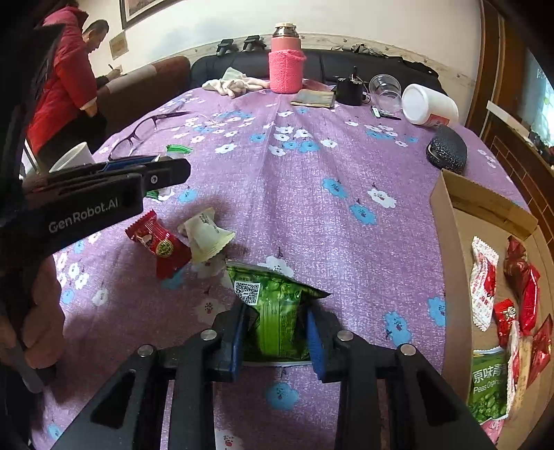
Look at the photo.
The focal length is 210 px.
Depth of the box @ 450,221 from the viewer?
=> approximately 123 millimetres
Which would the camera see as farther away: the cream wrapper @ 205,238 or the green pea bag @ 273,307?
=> the cream wrapper
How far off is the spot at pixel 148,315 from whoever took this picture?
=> approximately 124 millimetres
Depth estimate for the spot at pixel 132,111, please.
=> approximately 988 millimetres
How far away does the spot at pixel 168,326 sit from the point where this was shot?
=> approximately 120 millimetres
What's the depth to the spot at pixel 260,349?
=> approximately 99 millimetres
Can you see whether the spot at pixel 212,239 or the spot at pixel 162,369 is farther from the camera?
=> the spot at pixel 212,239
